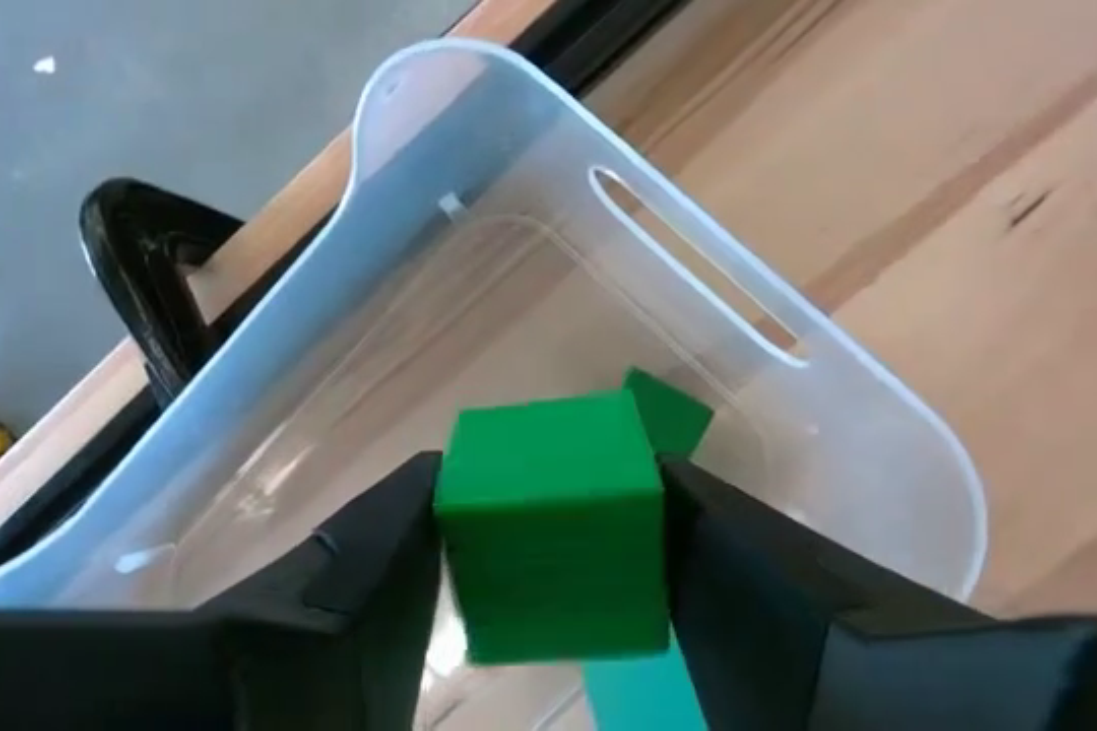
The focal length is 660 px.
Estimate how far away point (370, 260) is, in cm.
19.4
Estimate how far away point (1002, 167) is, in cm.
17.9
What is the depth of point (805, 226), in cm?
18.7
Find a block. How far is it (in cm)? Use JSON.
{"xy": [547, 500], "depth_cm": 8.7}
